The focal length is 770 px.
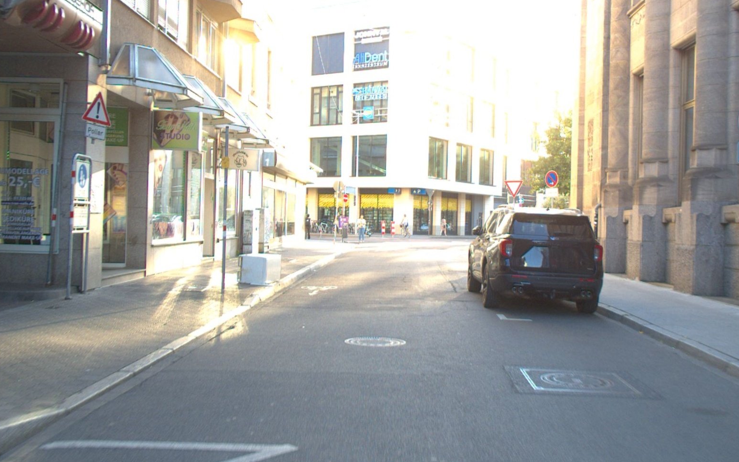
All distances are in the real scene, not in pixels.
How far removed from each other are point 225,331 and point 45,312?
2.57 metres

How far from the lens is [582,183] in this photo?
25.5 meters

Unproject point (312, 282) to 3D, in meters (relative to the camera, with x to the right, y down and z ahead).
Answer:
(-1.32, 1.13, 18.06)

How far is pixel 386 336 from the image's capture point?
10116 mm

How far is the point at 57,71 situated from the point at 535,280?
8.68 meters

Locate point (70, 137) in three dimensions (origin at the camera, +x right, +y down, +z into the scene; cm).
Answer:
(-504, -151, 1304)

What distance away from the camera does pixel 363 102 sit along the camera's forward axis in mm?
66826

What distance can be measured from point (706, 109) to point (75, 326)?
12327mm

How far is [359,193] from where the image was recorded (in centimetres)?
6810

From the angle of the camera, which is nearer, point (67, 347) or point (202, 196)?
point (67, 347)

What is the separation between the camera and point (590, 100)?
24799mm

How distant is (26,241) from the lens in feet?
44.7

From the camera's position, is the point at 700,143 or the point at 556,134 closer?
the point at 700,143

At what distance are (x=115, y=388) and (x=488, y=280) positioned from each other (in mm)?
8363

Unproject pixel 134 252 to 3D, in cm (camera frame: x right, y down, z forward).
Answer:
(-499, 44, 1643)

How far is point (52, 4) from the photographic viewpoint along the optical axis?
10.7 m

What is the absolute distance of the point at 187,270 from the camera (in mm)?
18147

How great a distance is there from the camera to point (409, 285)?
17.1m

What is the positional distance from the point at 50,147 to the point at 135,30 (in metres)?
3.07

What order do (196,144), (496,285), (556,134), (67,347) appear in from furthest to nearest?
(556,134) → (196,144) → (496,285) → (67,347)

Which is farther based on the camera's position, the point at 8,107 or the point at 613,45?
the point at 613,45

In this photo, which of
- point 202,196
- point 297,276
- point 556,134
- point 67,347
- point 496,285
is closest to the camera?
point 67,347

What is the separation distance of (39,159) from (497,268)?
29.7 ft
